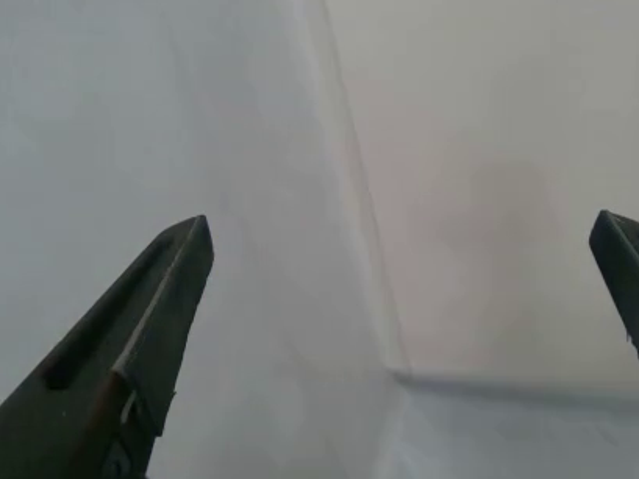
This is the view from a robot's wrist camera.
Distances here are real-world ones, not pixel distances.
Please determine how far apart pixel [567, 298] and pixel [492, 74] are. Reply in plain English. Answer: The Euclidean distance from pixel [567, 298] to pixel [492, 74] measures 33.1 centimetres.
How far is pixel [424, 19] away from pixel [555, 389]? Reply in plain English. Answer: distance from pixel [424, 19] to pixel [555, 389] is roughly 59.7 centimetres
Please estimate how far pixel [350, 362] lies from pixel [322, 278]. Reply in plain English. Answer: The segment joining pixel [350, 362] and pixel [322, 278] has a length of 16.0 centimetres.
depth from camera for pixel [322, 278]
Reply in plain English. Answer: Seen from the camera, pixel [322, 278] lies at a depth of 67.7 centimetres.
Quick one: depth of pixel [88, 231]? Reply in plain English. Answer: From the look of it, pixel [88, 231] is 39.2 centimetres from the camera.
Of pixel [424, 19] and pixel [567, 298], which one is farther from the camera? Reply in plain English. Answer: Ranking pixel [567, 298] and pixel [424, 19] by depth, the farther comes out as pixel [567, 298].
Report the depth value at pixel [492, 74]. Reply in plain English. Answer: The distance between the lens and pixel [492, 74] is 51.5 centimetres.
